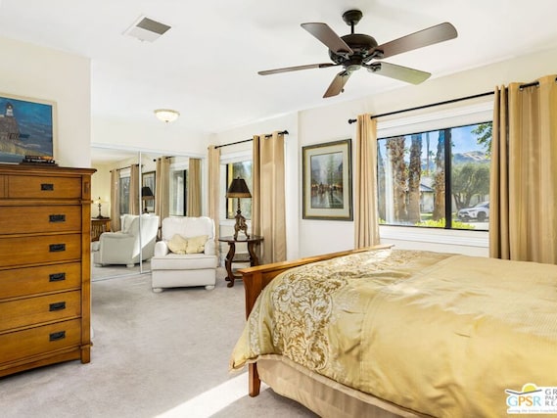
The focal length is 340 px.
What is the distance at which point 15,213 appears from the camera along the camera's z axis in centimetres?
232

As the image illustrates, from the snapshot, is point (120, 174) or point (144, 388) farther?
point (120, 174)

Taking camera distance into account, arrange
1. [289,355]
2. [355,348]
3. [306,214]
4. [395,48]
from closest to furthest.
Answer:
1. [355,348]
2. [289,355]
3. [395,48]
4. [306,214]

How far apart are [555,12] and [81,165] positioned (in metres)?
3.99

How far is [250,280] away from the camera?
2.02 m

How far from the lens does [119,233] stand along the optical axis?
545cm

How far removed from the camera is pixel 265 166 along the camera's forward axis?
210 inches

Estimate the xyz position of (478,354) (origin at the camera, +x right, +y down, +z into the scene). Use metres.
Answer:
(0.72, 0.53, 1.20)

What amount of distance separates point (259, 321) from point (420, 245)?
2.63 metres

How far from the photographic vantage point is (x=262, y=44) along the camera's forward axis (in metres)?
2.93

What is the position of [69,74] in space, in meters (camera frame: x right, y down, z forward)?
(-1.87, -1.20, 3.02)

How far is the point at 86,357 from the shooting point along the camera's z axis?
100 inches

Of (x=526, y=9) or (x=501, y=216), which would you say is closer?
(x=526, y=9)

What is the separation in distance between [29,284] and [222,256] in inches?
159

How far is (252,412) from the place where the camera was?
75.7 inches

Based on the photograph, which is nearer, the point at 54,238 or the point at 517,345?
the point at 517,345

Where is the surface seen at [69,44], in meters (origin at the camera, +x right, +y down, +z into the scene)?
(-1.78, -1.41, 2.89)

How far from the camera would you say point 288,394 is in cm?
189

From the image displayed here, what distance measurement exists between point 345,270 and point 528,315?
0.92 m

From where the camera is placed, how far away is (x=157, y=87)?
4.03 meters

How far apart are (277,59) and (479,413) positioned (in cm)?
308

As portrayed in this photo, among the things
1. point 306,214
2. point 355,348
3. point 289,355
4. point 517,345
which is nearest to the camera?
point 517,345

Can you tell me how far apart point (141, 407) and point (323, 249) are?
3177 millimetres
